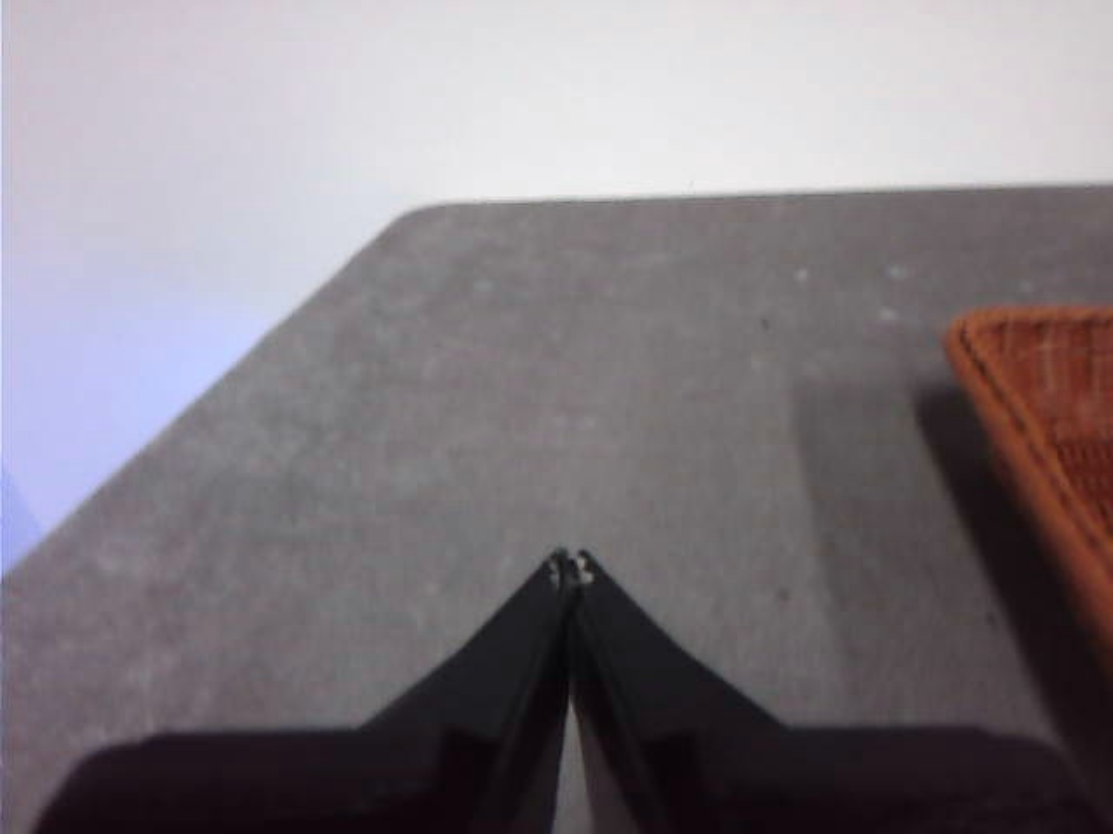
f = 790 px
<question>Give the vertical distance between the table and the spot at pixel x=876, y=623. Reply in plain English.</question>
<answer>Measured up from the table, the spot at pixel x=876, y=623 is at 0 millimetres.</answer>
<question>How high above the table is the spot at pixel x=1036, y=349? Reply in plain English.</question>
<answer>The spot at pixel x=1036, y=349 is 48 millimetres above the table.</answer>
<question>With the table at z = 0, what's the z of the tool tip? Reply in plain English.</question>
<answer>The tool tip's height over the table is 139 millimetres.</answer>
